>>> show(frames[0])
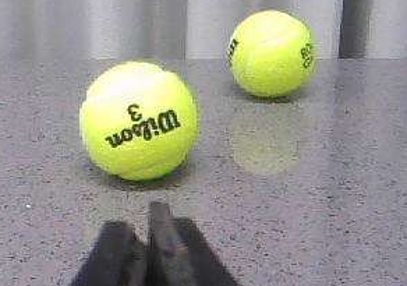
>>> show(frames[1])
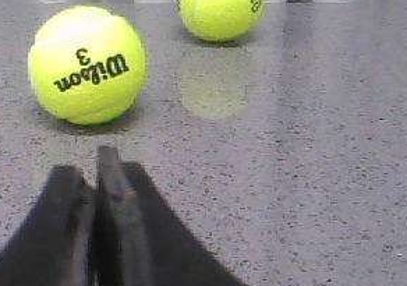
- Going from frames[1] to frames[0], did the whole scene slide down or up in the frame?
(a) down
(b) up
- a
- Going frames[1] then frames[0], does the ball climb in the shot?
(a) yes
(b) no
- b
